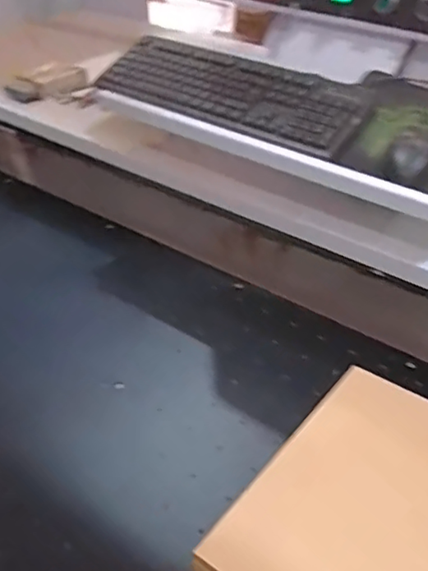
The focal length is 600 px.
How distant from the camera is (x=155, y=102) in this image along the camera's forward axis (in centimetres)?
89.2

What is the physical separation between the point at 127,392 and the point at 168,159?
41.4cm

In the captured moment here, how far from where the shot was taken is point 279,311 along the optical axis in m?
0.930

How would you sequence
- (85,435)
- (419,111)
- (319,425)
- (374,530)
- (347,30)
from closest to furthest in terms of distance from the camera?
(374,530) → (319,425) → (85,435) → (419,111) → (347,30)

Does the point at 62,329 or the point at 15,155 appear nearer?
the point at 62,329

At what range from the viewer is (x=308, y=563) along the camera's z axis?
0.565 m

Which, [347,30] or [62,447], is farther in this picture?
[347,30]

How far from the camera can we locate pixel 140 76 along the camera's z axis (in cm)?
94.0

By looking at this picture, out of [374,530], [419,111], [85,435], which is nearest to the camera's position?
[374,530]

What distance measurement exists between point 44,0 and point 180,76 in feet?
3.605

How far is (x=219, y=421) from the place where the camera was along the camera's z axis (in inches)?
29.67

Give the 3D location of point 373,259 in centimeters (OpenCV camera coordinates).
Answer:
(21.7, -3.5, 81.4)

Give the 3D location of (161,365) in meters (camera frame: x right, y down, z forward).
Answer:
(-0.074, 0.112, 0.833)

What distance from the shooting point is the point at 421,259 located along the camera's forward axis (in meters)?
0.777

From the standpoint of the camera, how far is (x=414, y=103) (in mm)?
841

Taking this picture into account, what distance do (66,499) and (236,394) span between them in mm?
253

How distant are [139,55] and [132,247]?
319mm

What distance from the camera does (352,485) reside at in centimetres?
59.7

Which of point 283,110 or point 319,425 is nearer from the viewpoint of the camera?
point 319,425

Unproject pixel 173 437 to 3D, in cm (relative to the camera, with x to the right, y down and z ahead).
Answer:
(-5.0, 19.0, 73.6)

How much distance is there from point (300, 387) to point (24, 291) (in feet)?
1.417

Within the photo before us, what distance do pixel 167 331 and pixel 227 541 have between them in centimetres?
37.4

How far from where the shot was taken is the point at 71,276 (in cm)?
95.0
